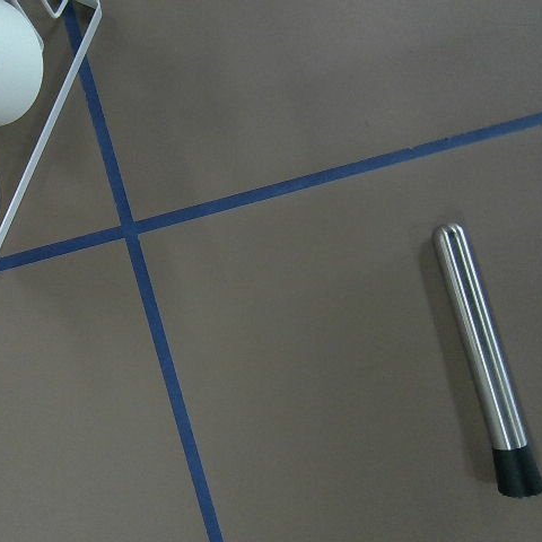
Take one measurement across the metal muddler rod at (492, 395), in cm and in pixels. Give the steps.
True size ≈ 20.9 cm
Edges: (439, 227), (524, 496)
Size in pixels = √((524 − 439)² + (496 − 227)²) = 282 px
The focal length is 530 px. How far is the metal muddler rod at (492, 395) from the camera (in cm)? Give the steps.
Depth = focal length × true size / size in pixels = 530 × 20.9 / 282 = 39.3 cm
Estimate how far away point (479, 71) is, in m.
0.431
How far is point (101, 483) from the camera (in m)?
0.388
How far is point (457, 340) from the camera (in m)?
0.414
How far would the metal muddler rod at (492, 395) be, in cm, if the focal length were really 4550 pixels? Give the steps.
Depth = focal length × true size / size in pixels = 4550 × 20.9 / 282 = 337.2 cm
